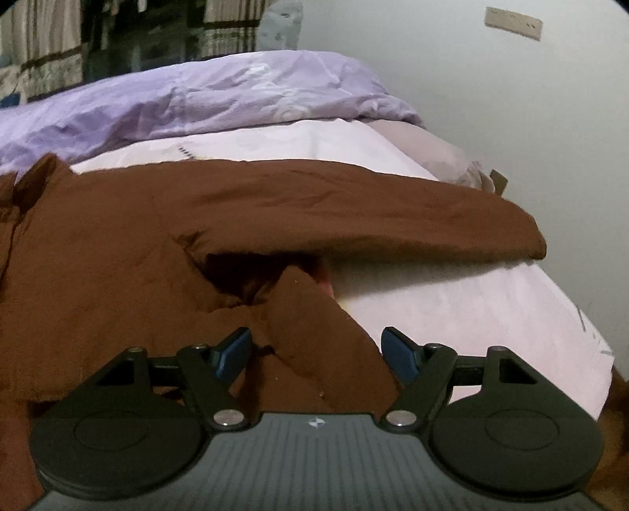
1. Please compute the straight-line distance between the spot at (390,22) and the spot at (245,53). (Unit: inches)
39.1
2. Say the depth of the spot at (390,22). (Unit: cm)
110.4
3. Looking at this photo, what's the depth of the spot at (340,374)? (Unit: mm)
138
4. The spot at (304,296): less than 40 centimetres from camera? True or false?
True
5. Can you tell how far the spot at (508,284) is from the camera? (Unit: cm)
25.8
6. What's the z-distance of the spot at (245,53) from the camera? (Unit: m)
0.644
